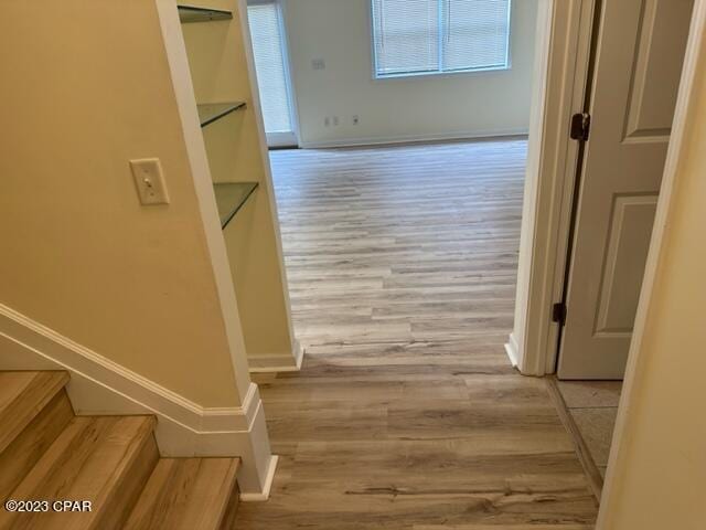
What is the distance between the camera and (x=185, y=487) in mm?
1537

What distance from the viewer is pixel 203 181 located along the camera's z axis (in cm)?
131

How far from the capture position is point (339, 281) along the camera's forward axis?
3.21 m

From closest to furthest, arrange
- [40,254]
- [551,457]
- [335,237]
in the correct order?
1. [40,254]
2. [551,457]
3. [335,237]

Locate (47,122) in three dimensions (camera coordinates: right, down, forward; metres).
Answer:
(-0.77, -0.36, 1.23)

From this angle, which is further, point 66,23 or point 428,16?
point 428,16

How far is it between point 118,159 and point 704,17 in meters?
1.29

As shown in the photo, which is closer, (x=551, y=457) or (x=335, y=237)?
(x=551, y=457)

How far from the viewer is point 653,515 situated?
1.13 metres

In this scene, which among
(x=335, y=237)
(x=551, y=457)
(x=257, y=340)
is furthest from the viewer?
(x=335, y=237)

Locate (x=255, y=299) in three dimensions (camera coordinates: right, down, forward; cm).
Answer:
(-44, 16, 223)

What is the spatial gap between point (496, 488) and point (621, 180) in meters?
1.17

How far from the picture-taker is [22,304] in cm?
146

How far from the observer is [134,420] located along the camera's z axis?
157 cm

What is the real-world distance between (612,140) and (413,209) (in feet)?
9.02

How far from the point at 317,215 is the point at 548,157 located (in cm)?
288

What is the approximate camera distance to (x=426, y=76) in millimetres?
6820

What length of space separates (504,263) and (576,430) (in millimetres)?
1540

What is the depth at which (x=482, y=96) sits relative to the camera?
6855mm

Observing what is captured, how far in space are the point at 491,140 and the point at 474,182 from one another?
2.08 m

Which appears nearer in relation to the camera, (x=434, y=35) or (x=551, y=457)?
(x=551, y=457)

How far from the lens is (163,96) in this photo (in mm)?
1170

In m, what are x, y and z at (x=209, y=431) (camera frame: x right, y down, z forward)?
(-0.47, 0.54, 1.61)
